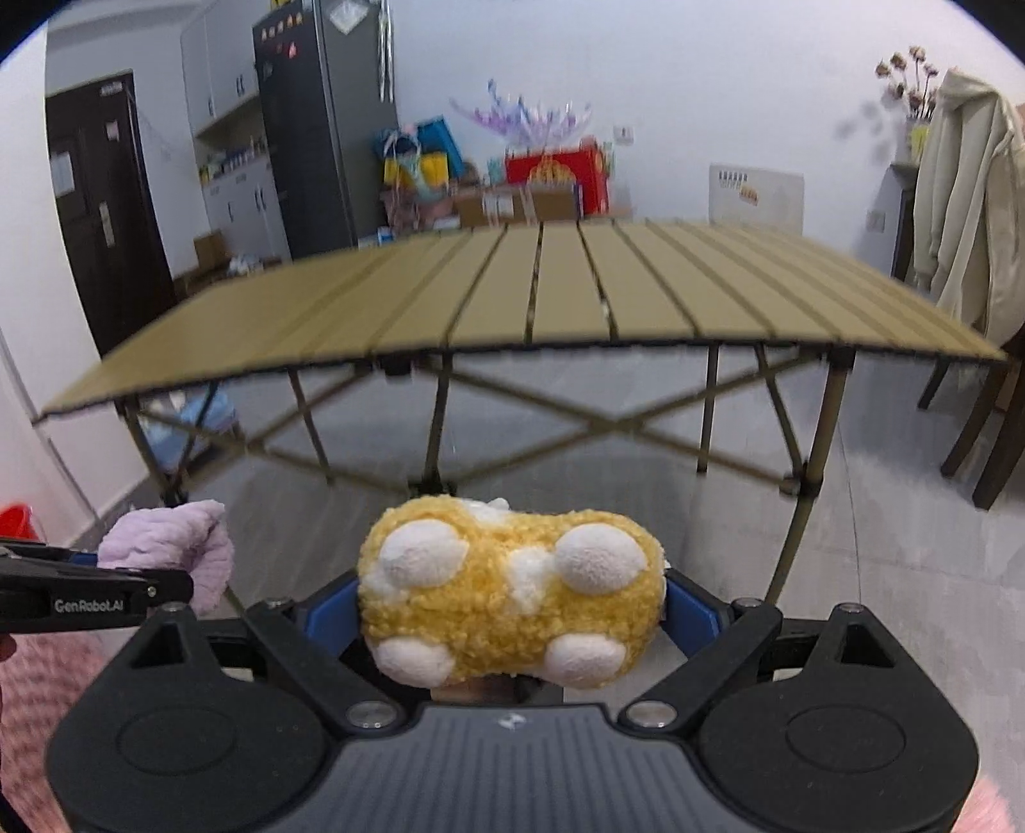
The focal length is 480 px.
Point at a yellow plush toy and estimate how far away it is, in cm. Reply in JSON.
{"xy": [467, 588], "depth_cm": 11.6}
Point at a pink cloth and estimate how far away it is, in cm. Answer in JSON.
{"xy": [186, 536], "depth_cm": 21.1}
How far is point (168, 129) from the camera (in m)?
2.129
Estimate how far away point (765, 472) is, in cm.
42.8
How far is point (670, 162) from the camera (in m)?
1.744
